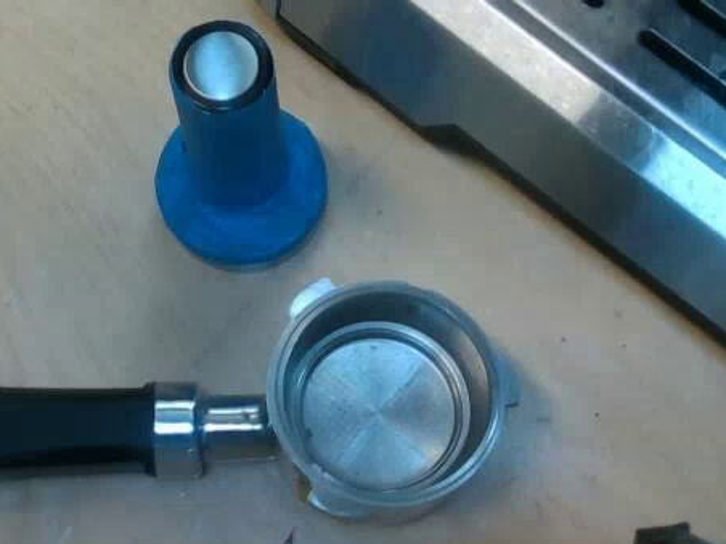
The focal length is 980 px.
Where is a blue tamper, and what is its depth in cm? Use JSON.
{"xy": [243, 172], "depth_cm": 26.1}
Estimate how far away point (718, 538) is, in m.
0.275
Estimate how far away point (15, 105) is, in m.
0.308
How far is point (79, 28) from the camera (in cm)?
31.5
